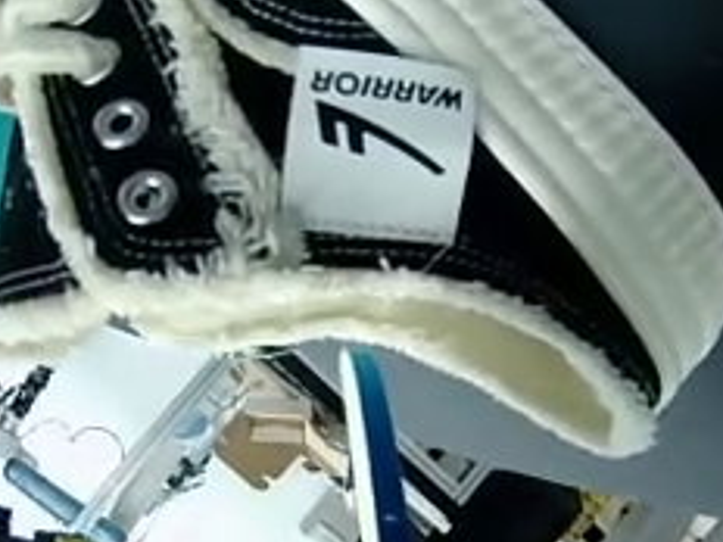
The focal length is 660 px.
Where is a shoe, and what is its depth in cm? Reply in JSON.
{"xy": [303, 119], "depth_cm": 11.4}
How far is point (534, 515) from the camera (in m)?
1.973
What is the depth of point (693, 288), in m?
0.133
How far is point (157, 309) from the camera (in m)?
0.110
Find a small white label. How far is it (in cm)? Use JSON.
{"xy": [381, 126], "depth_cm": 11.6}
